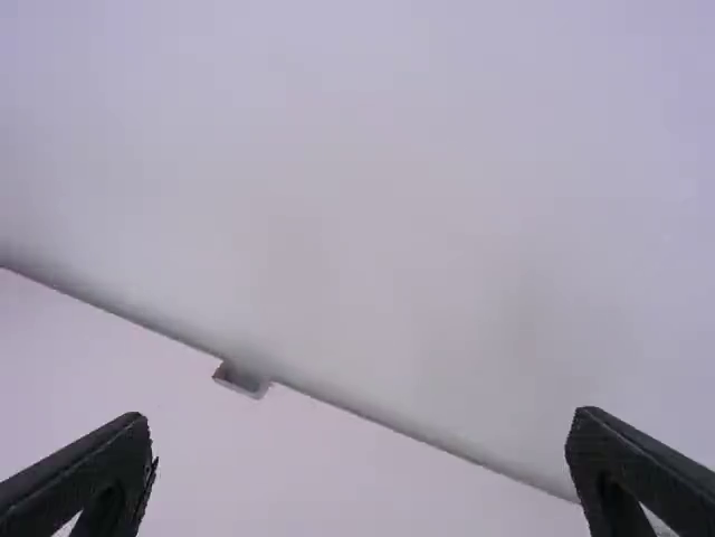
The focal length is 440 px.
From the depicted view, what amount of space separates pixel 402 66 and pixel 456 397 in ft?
1.076

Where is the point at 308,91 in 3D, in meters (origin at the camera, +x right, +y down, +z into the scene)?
(-0.040, -0.147, 0.352)

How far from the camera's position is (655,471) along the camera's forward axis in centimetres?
6.8

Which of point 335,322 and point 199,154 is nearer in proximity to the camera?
point 199,154

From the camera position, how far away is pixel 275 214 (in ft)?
1.392

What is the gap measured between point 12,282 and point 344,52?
525 mm

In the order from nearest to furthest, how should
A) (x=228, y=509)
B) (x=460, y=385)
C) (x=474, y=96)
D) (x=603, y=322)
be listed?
1. (x=474, y=96)
2. (x=603, y=322)
3. (x=228, y=509)
4. (x=460, y=385)

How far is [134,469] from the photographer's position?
8.8cm

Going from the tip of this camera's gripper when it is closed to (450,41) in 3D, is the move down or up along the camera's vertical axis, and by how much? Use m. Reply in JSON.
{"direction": "up", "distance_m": 0.195}

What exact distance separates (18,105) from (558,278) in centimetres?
56.4

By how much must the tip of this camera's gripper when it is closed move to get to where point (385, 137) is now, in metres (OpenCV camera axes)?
(0.021, -0.144, 0.255)

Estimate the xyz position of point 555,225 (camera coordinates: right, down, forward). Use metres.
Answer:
(0.154, -0.038, 0.342)

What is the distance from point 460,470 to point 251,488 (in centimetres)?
22.1

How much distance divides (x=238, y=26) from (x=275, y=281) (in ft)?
0.782

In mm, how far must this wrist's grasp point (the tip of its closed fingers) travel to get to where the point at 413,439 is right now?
435

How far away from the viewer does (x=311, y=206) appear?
1.332 feet

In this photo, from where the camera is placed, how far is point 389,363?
473 millimetres

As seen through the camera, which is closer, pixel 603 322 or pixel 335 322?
pixel 603 322

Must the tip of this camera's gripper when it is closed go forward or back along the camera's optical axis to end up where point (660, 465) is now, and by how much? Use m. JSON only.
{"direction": "back", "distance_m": 0.028}

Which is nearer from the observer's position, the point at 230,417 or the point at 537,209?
the point at 537,209

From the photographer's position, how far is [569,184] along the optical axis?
32.3 cm

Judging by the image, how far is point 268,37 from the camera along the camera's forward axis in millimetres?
341

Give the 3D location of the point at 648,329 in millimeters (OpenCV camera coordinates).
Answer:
(241, 46, 361)

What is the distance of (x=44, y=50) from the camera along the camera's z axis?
41.5cm

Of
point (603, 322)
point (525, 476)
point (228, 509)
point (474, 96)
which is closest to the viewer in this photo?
point (474, 96)

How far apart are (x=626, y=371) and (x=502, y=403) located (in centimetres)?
12.0

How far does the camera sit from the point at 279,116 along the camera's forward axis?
371 mm
